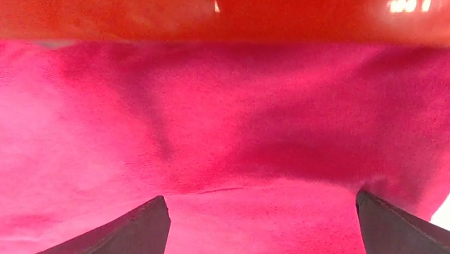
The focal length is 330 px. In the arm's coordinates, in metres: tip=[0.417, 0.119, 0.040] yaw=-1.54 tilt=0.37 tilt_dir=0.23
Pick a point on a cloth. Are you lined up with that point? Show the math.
Cloth: pixel (258, 140)
Spot straight below the gripper: (264, 190)
Error right in the image ≈ -0.003 m
Error up in the image ≈ 0.023 m
Image right, in the arm's axes = (cos(yaw), sin(yaw)) = (cos(-1.54), sin(-1.54)) = (0.031, -1.000)
Image up, in the arm's axes = (-sin(yaw), cos(yaw)) = (1.000, 0.031)
Move = error right * image right + error up * image up = -0.003 * (0.031, -1.000) + 0.023 * (1.000, 0.031) = (0.023, 0.004) m
Target = tip + move = (0.417, 0.119) + (0.023, 0.004) = (0.440, 0.123) m
Distance to move = sqrt(0.023^2 + 0.004^2) = 0.023 m
Lined up (within 0.02 m)? 0.023 >= 0.02, so no
